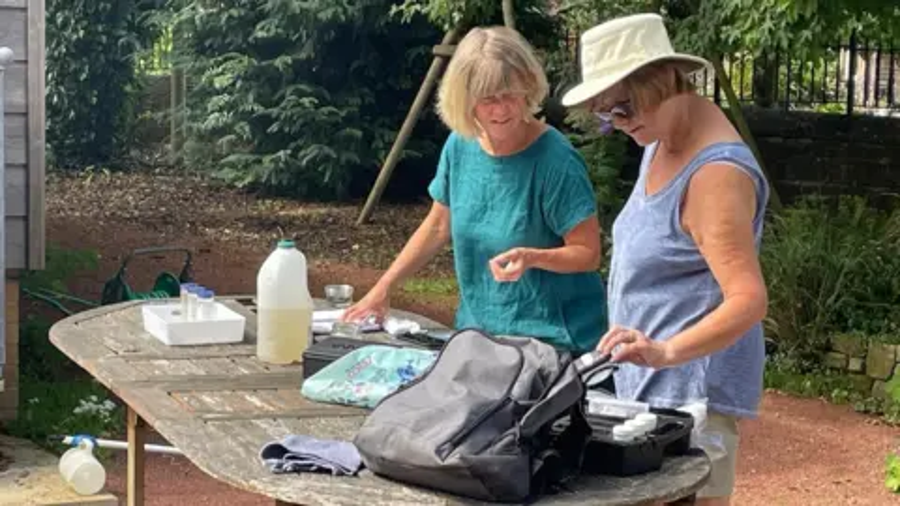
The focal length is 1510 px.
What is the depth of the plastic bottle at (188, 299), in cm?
406.2
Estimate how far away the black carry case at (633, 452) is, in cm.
277.0
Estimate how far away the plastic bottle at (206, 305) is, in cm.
410.5
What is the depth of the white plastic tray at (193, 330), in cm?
403.9
